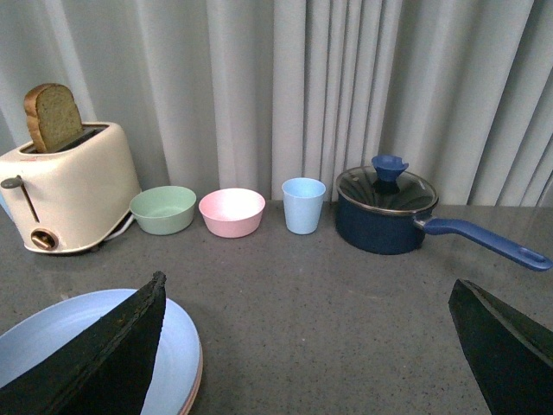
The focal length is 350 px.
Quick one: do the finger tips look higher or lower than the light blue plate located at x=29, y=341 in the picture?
higher
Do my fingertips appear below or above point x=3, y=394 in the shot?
above
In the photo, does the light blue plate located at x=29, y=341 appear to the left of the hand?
yep
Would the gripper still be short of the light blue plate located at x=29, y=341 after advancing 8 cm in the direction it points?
yep
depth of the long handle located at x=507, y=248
42.3 cm
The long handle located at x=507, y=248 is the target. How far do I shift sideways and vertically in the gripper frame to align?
27.7 cm to the right; 18.2 cm down
